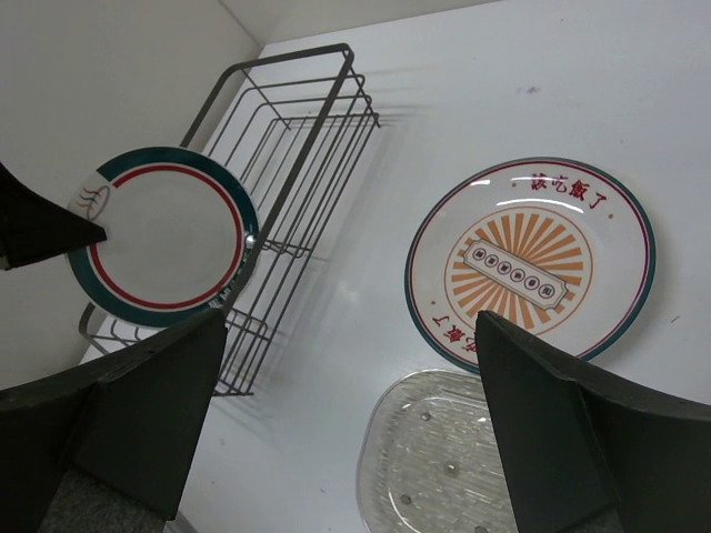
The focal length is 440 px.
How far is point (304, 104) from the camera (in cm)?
66.8
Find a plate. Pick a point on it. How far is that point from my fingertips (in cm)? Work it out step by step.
Where the fingertips would meet: at (347, 319), depth: about 14.9 cm
Plate: at (541, 241), depth: about 37.1 cm
Ahead = object depth - fingertip depth = 37.1 - 14.9 = 22.2 cm
Right of the fingertips: about 15.6 cm
Down from the fingertips: about -3.8 cm
Total distance = sqrt(ahead^2 + right^2 + down^2) = sqrt(22.2^2 + 15.6^2 + (-3.8)^2) = 27.4 cm
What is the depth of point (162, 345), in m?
0.106
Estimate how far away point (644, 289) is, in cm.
29.8
